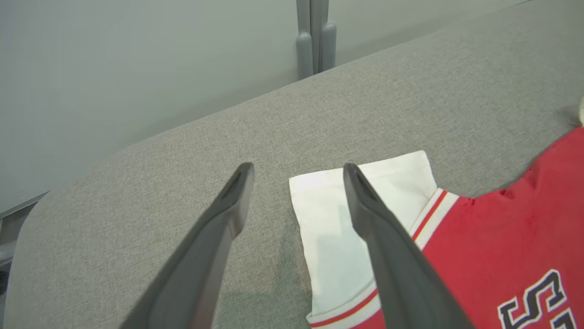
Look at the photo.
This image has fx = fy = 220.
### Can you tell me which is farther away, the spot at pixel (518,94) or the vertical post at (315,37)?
the vertical post at (315,37)

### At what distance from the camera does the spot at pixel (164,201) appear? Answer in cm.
23.2 cm

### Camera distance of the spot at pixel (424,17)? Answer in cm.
60.9 cm

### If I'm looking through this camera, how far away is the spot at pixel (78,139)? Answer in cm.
48.9 cm

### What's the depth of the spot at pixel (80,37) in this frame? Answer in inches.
13.3 in

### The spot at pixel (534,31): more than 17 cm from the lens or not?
yes

